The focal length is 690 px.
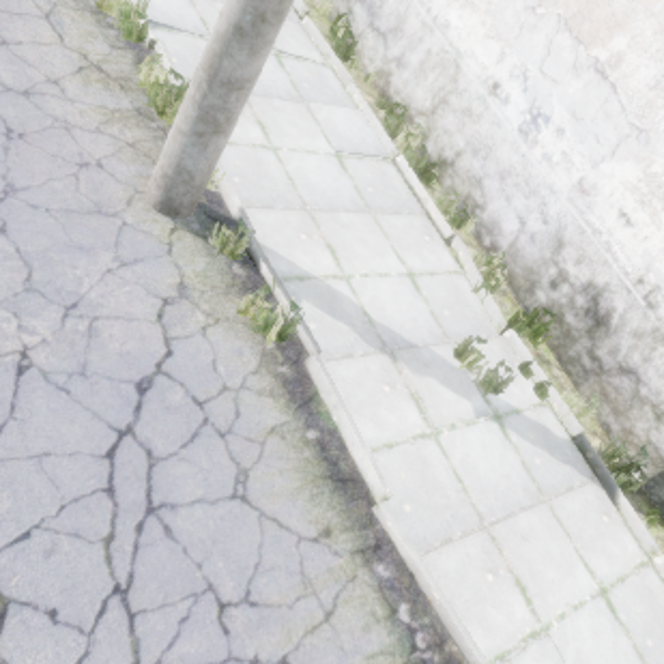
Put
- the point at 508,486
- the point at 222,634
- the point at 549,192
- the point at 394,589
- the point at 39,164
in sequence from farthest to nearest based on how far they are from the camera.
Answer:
1. the point at 549,192
2. the point at 508,486
3. the point at 39,164
4. the point at 394,589
5. the point at 222,634

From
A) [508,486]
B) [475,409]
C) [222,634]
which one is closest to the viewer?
[222,634]

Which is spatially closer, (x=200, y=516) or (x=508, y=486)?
(x=200, y=516)

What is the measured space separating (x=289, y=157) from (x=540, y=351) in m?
3.94

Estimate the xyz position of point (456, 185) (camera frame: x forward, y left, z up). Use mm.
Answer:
(9695, -1779, 2037)

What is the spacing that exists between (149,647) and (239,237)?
4068mm

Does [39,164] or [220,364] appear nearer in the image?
[220,364]

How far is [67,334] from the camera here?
5.41m

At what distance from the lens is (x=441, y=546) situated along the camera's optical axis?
591 cm

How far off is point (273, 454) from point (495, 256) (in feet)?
15.7

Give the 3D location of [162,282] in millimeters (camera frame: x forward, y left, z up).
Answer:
(6214, 1497, 427)

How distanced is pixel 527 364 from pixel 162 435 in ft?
14.8

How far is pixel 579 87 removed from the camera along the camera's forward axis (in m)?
8.15

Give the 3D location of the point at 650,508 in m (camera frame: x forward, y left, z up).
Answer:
(7.73, -3.68, -2.04)

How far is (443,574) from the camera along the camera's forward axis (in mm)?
5735

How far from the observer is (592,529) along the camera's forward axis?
276 inches

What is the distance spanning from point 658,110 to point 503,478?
434cm

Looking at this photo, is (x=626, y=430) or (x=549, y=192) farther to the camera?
(x=549, y=192)

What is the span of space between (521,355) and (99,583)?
5523 mm

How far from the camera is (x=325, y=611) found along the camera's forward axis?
5.01 meters

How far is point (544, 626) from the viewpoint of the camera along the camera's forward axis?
592 centimetres

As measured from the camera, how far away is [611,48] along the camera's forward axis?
308 inches

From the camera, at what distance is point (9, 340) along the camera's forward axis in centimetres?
514
